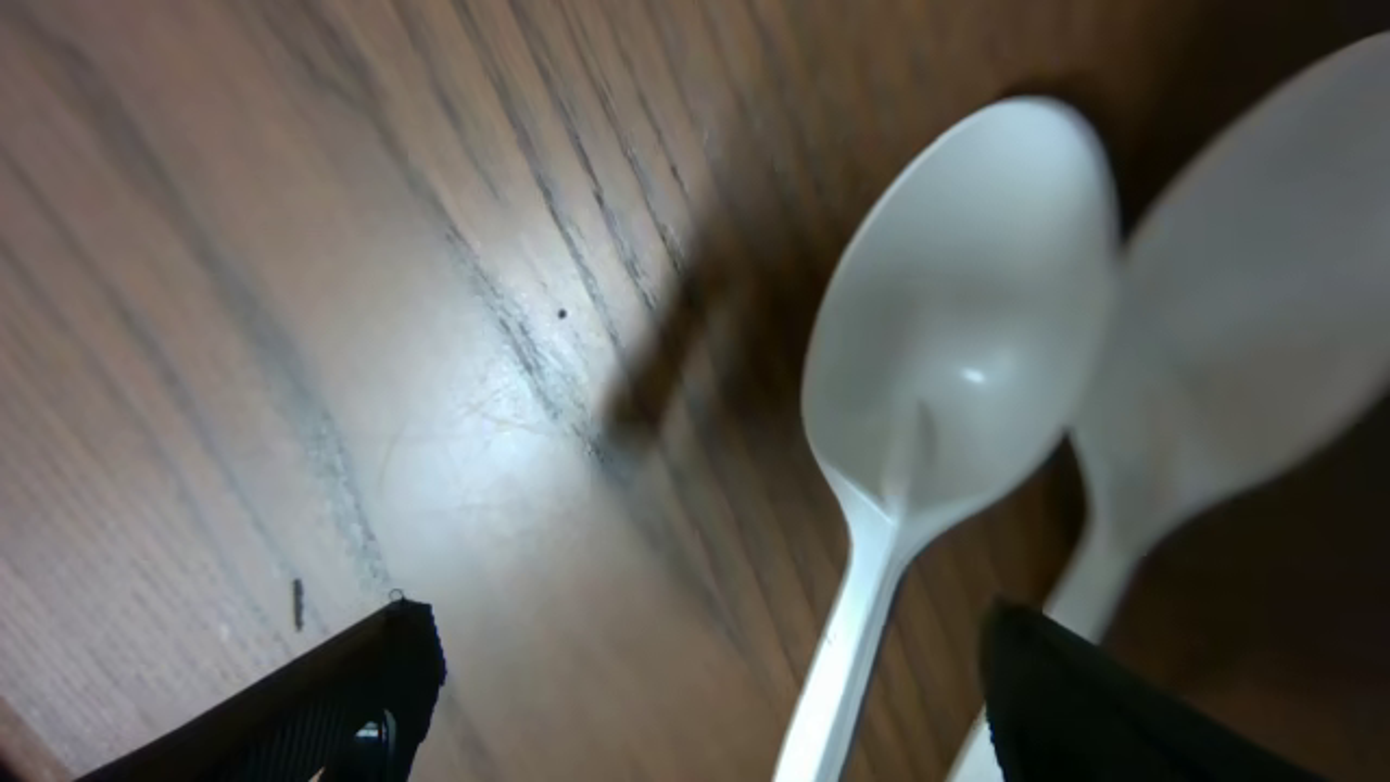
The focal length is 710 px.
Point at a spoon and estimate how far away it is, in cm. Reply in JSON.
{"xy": [958, 339], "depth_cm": 10.1}
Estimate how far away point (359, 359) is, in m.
0.124
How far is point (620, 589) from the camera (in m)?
0.133
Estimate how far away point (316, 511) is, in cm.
13.8
